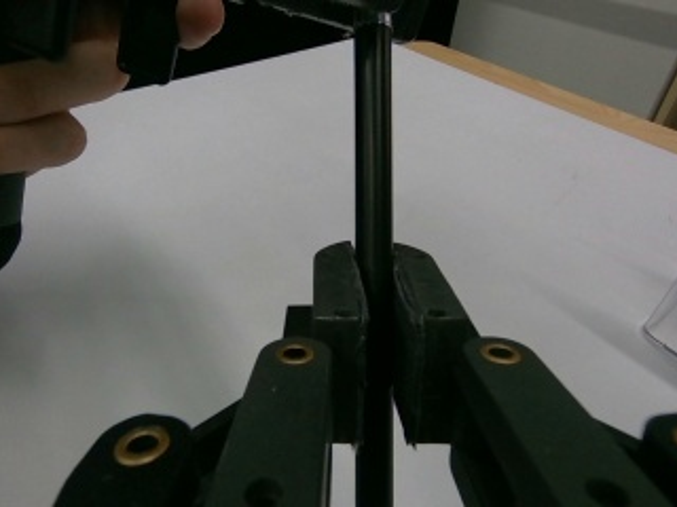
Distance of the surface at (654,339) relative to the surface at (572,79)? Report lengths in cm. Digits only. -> 142.3
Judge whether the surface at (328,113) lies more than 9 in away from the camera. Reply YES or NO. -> YES.
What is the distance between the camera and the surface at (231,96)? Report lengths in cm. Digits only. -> 45.1
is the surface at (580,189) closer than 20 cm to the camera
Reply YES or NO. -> NO.
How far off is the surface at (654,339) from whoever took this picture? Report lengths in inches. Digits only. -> 9.2
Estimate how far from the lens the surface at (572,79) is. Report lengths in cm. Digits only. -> 141.0
